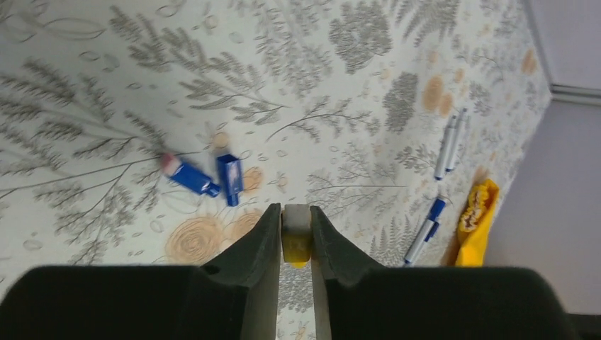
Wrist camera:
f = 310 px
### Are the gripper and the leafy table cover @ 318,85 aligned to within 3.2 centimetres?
Yep

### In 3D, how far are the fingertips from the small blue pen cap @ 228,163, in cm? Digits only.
6.4

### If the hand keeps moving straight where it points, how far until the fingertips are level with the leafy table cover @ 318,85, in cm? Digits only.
11.6

